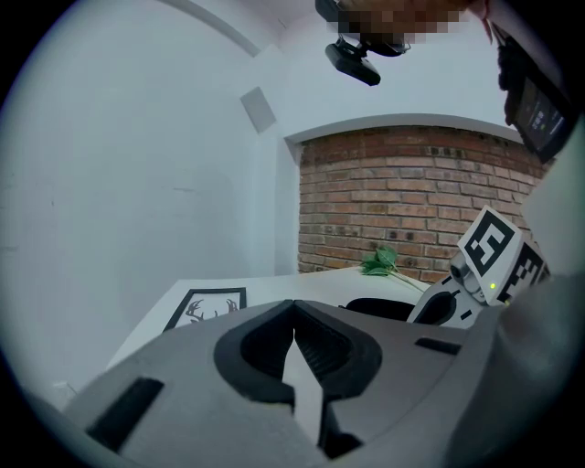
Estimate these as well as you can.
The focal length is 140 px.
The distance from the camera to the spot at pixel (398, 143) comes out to 20 inches.
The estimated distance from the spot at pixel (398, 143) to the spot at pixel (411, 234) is 17 inches.
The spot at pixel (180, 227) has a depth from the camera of 17 inches.
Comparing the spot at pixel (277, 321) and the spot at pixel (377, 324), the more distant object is the spot at pixel (277, 321).
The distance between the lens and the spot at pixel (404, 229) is 21 inches.
